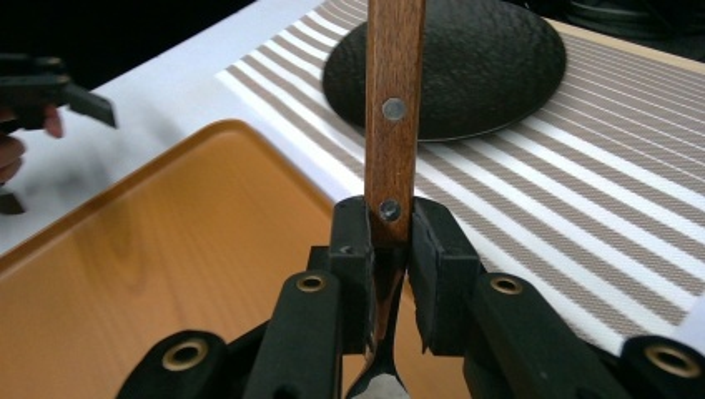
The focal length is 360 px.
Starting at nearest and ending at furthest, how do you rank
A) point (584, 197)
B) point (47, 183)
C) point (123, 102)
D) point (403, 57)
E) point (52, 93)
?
point (403, 57), point (584, 197), point (52, 93), point (47, 183), point (123, 102)

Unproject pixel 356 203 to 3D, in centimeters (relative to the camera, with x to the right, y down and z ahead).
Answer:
(0.1, 0.1, 9.4)

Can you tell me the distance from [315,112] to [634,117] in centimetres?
26.0

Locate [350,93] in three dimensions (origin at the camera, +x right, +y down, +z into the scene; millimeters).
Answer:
(-2, -95, 325)

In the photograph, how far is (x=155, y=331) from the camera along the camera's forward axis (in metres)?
0.24

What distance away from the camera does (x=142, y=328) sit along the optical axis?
0.797 feet

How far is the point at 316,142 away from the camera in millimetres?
320

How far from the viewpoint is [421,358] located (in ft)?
0.65

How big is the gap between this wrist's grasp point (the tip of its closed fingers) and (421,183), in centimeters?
16.7

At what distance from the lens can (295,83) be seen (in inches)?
14.78

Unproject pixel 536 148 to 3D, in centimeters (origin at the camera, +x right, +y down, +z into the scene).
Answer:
(13.9, -3.8, 27.1)

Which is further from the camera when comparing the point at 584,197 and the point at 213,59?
the point at 213,59

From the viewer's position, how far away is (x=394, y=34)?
0.08 meters

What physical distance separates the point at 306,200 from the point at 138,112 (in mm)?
260

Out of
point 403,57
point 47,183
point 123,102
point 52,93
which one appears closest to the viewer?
point 403,57

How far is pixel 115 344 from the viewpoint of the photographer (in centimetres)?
23.9

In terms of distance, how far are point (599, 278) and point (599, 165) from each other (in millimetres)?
88

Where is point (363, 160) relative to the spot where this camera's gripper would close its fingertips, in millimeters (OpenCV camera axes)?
(1, -38, 184)

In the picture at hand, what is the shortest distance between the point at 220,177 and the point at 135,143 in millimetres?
130

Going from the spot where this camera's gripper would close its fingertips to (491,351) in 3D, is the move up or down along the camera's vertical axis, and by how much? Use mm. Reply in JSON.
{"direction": "down", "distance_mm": 20}

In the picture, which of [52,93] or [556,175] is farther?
[52,93]

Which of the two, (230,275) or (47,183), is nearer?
(230,275)

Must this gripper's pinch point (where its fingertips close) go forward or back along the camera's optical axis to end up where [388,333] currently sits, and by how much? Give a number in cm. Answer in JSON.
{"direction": "back", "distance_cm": 2.0}

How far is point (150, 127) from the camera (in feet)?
1.26

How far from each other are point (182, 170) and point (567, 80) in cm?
34.8

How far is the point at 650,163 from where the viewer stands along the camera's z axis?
0.808ft

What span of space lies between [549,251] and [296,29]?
0.38 metres
